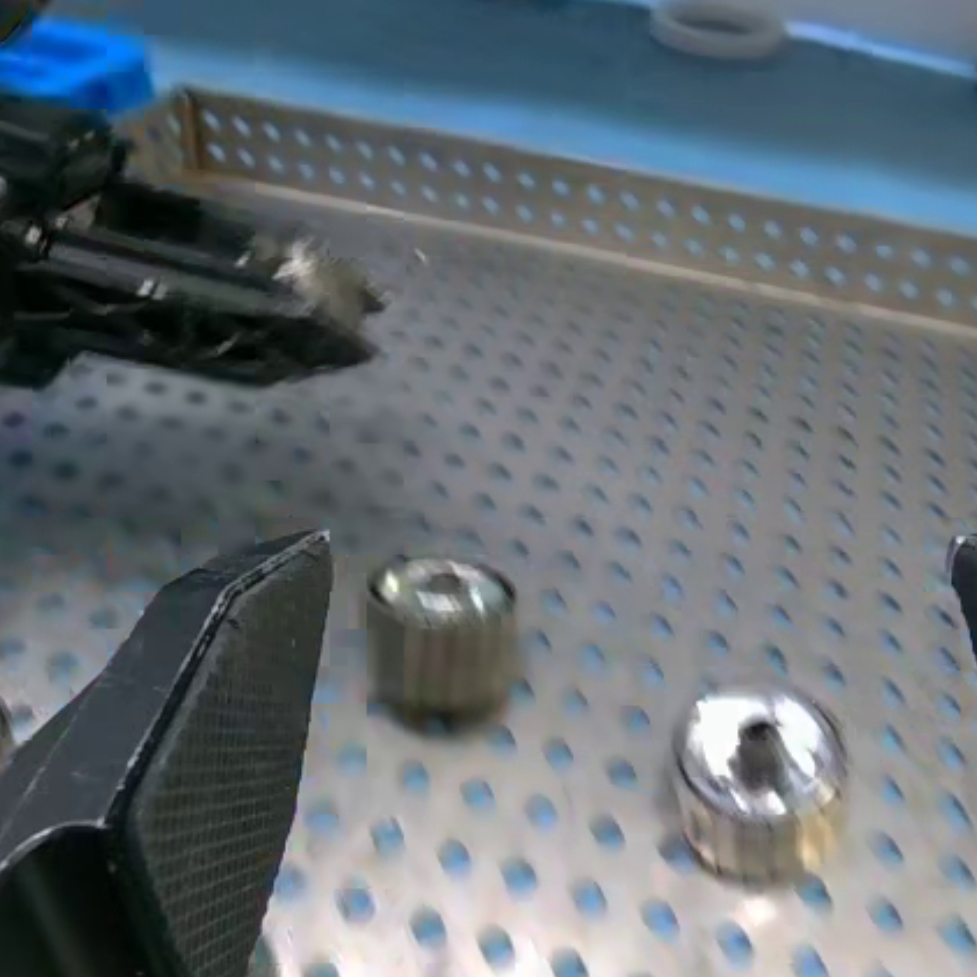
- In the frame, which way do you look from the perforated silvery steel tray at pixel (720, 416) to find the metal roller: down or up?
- Down.
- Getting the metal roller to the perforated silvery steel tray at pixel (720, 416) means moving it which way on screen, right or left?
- Right.
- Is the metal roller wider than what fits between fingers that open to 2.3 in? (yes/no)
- No.
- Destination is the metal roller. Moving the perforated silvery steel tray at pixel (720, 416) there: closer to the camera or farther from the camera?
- Closer.
